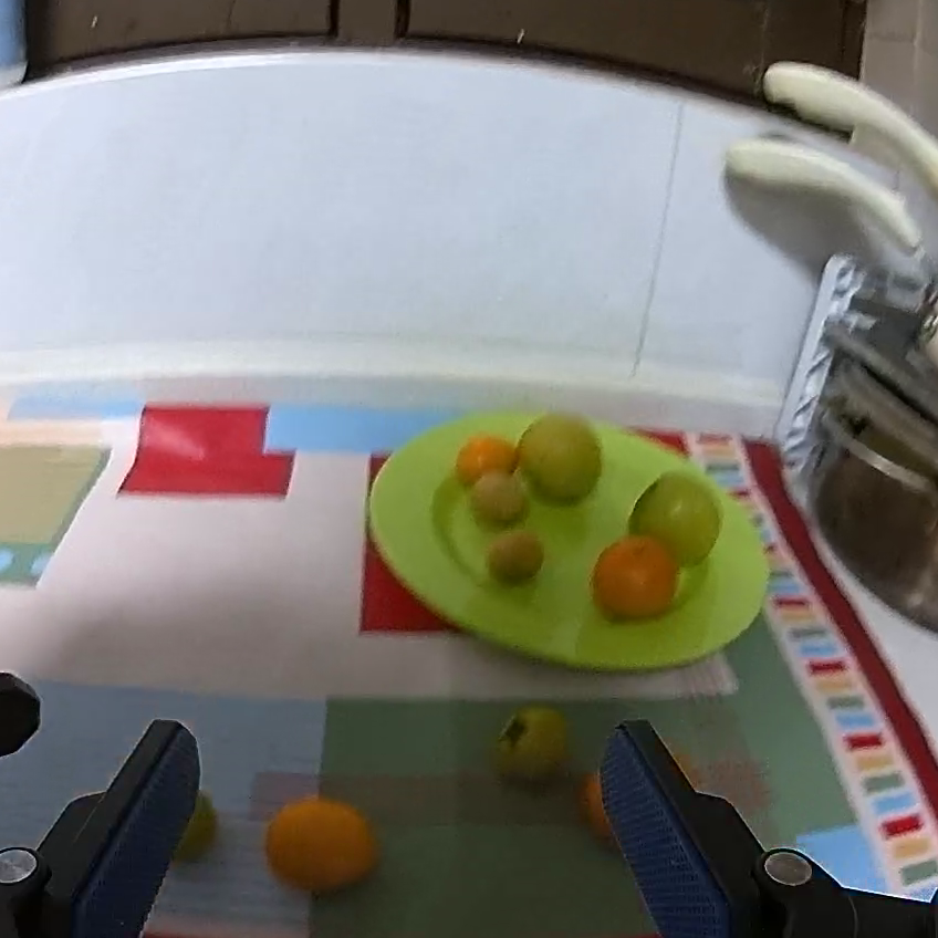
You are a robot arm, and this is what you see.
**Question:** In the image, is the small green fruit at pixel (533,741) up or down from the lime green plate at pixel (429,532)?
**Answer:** Down.

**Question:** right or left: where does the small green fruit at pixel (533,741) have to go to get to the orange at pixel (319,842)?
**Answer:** Left.

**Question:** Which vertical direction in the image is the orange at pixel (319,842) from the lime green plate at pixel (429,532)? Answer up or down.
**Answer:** Down.

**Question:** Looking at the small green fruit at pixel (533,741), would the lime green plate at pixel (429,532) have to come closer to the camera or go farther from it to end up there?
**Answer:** Closer.

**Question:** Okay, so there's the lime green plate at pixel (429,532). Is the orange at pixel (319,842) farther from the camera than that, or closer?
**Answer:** Closer.

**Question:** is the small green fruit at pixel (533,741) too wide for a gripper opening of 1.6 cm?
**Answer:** Yep.

